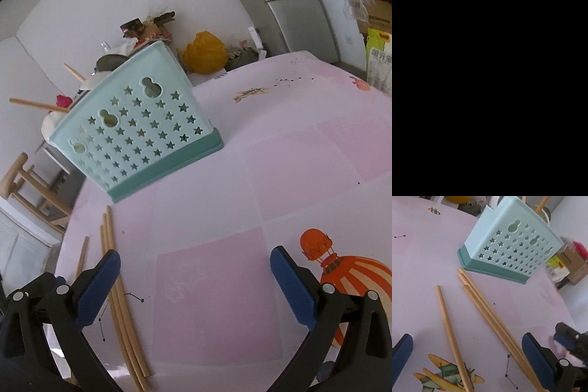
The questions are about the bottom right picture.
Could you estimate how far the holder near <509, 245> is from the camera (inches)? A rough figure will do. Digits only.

9

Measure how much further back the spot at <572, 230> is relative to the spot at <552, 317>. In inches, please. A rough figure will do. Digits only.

47

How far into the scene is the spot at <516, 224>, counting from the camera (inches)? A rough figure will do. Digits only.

7

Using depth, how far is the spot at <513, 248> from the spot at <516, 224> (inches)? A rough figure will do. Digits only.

2

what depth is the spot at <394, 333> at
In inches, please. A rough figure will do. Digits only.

4

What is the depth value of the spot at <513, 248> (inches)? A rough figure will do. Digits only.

9

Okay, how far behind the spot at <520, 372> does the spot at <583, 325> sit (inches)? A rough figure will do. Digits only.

46

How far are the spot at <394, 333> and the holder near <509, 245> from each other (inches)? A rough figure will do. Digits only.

8

